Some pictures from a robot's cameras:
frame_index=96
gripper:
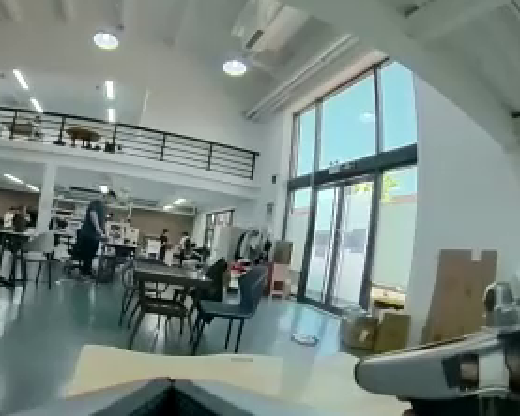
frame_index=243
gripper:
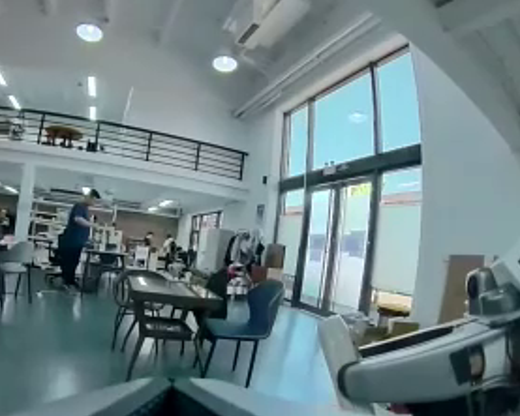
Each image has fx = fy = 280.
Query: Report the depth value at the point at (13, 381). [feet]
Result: 3.4 feet
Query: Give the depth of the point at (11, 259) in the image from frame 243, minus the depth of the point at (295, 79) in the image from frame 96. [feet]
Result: -11.3 feet
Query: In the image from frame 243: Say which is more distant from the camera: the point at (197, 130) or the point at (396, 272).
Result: the point at (197, 130)
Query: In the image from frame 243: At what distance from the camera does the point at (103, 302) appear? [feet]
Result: 10.6 feet
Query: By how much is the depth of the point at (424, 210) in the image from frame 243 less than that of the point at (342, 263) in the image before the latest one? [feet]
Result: 4.9 feet
